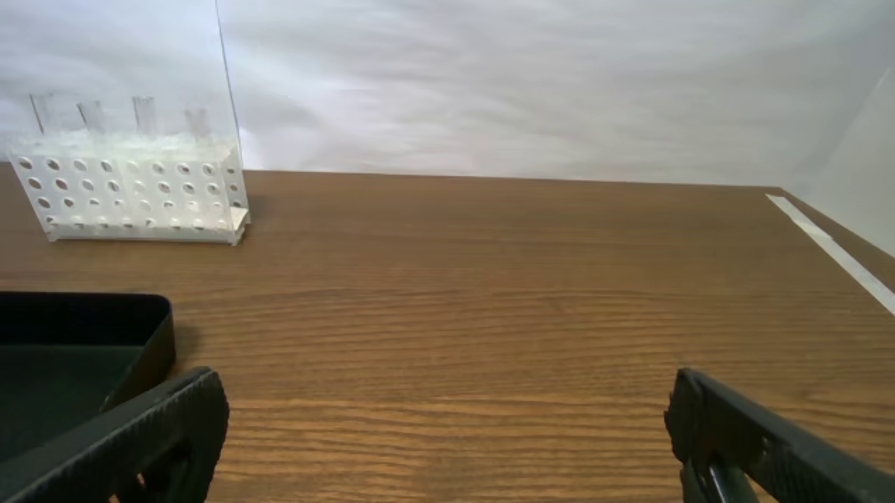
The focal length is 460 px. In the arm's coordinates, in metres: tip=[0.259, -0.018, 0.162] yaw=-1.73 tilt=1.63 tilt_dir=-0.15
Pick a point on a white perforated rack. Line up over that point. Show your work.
White perforated rack: pixel (122, 187)
Spot straight below the gripper: below the image
Offset right in the image ≈ -0.309 m
Offset up in the image ≈ 0.290 m
Image right, in the arm's axes = (cos(yaw), sin(yaw)) = (cos(-1.73), sin(-1.73)) = (-0.159, -0.987)
Image up, in the arm's axes = (-sin(yaw), cos(yaw)) = (0.987, -0.159)
Move = offset right · image right + offset up · image up = -0.309 · (-0.159, -0.987) + 0.290 · (0.987, -0.159) = (0.335, 0.259) m
Goal = tip + move = (0.259, -0.018) + (0.335, 0.259) = (0.594, 0.241) m
Length of the move = √(0.335² + 0.259²) = 0.423 m
Lined up before the move (within 0.02 m)? 0.423 ≥ 0.02, so no
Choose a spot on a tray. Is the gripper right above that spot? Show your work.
Tray: pixel (86, 341)
Spot straight below the gripper: below the image
Offset right in the image ≈ -0.258 m
Offset up in the image ≈ 0.155 m
Image right, in the arm's axes = (cos(yaw), sin(yaw)) = (cos(-1.73), sin(-1.73)) = (-0.159, -0.987)
Image up, in the arm's axes = (-sin(yaw), cos(yaw)) = (0.987, -0.159)
Move = offset right · image right + offset up · image up = -0.258 · (-0.159, -0.987) + 0.155 · (0.987, -0.159) = (0.194, 0.230) m
Goal = tip + move = (0.259, -0.018) + (0.194, 0.230) = (0.453, 0.212) m
Length of the move = √(0.194² + 0.230²) = 0.301 m
Lined up (within 0.02 m)? 0.301 ≥ 0.02, so no
